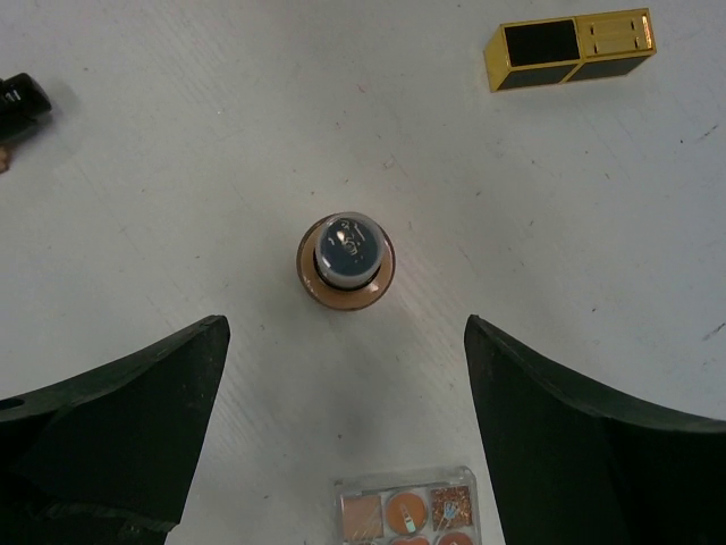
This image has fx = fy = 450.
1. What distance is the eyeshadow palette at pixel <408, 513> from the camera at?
8.1 inches
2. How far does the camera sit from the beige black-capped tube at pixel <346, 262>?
4.7 inches
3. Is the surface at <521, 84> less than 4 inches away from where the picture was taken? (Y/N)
N
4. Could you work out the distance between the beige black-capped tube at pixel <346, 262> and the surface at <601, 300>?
6.3 inches
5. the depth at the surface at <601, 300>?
8.7 inches
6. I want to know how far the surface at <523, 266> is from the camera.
8.7 inches
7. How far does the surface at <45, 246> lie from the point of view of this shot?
8.1 inches
